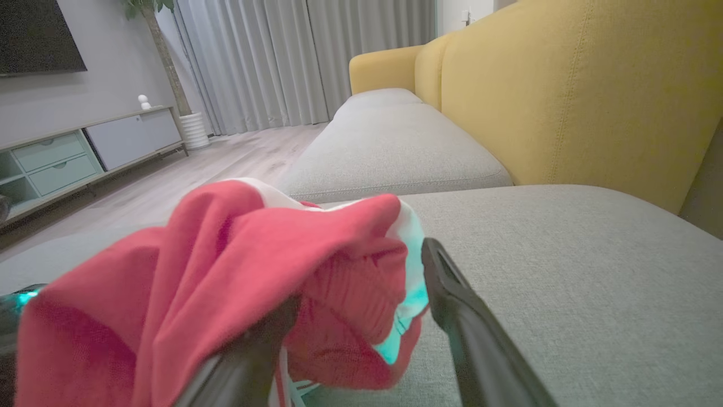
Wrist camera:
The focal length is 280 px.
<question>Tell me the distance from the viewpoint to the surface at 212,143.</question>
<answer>129.0 in</answer>
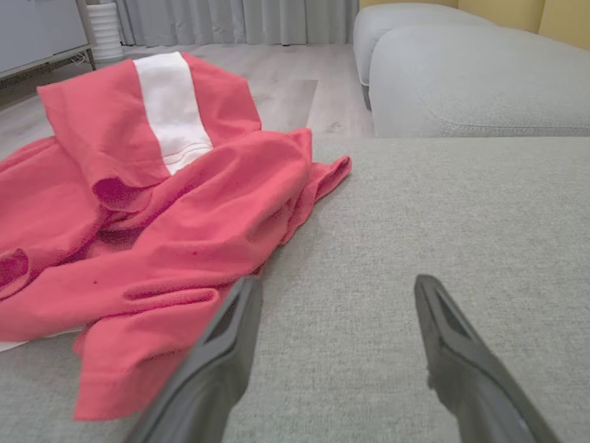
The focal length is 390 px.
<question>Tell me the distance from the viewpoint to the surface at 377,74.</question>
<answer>50.5 in</answer>
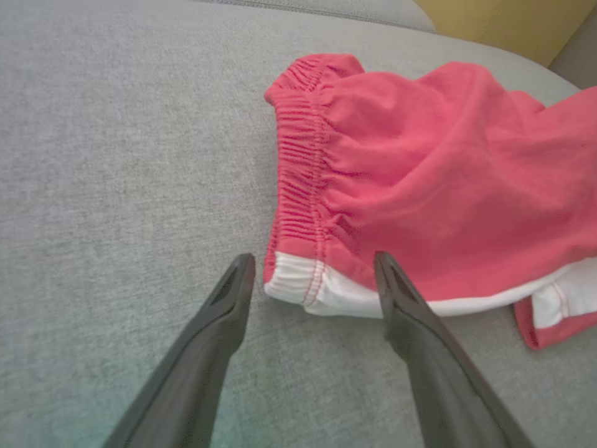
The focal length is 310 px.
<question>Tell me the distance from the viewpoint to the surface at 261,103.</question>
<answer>7.1 in</answer>
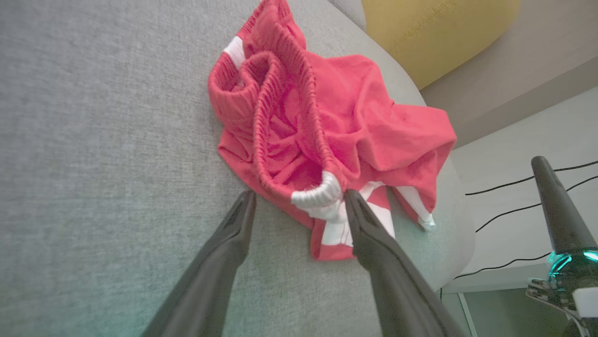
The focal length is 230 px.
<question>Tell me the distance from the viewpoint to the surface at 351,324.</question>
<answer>6.8 in</answer>
